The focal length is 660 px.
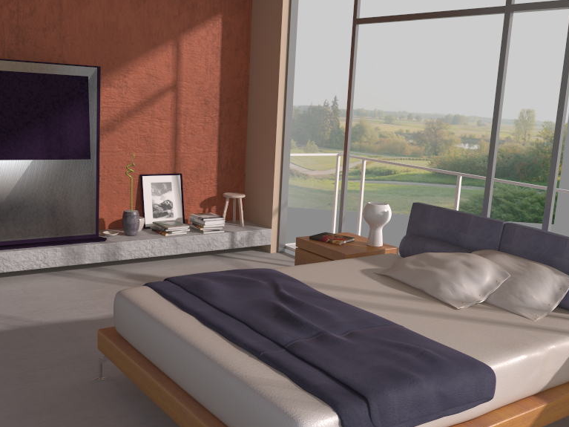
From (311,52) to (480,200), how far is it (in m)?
8.06

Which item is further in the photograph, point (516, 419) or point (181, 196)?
point (181, 196)

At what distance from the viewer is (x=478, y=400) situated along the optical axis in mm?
2816

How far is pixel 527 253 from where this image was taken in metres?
4.15

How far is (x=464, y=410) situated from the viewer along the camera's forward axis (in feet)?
9.20

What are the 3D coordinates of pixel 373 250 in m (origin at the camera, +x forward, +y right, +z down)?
(5.05, 0.69, 0.29)

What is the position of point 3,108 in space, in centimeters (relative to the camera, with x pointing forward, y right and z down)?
(556, -233, -87)

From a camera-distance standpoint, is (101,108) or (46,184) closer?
(46,184)

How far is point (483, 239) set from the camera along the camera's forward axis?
4.43m

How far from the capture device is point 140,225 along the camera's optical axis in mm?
6622

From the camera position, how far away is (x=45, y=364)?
4.06m

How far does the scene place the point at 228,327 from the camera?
317cm

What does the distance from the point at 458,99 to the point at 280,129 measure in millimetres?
17595

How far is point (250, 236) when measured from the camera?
7.00 m

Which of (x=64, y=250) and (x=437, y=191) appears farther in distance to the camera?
(x=437, y=191)

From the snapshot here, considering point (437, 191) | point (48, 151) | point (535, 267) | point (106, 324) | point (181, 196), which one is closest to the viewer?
point (535, 267)

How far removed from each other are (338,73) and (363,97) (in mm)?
1240

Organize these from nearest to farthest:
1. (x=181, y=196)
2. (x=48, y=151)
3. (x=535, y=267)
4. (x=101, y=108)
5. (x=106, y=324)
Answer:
(x=535, y=267) < (x=106, y=324) < (x=48, y=151) < (x=101, y=108) < (x=181, y=196)

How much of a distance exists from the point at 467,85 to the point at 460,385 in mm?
21727

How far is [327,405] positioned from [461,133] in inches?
869

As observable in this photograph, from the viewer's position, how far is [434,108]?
23281mm

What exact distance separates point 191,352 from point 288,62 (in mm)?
4492

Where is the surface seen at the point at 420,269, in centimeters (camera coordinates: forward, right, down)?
(408, 85, 35)
